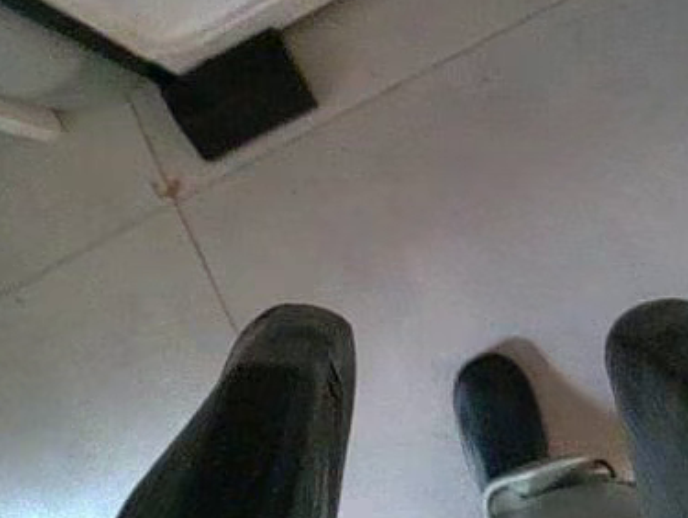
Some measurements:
[request] Please estimate how far pixel (292, 252) lies from the floor at (578, 129).
[reply] approx 0.273 metres
[request] How far does the floor at (578, 129) lie from the point of view of this shot?
[reply] It's 0.623 metres away.
[request] For pixel (314, 292) and pixel (641, 408), whose distance to the camera is larger?
[reply] Farther: pixel (314, 292)
[request] Along the viewing direction, how far away is pixel (338, 292)?
[reply] Depth: 0.669 metres.
[request] What depth does the camera see pixel (619, 133) at?
[reply] Depth: 0.615 metres.
[request] Looking at this photo, what's the depth of pixel (292, 252)?
[reply] It's 0.678 metres away.
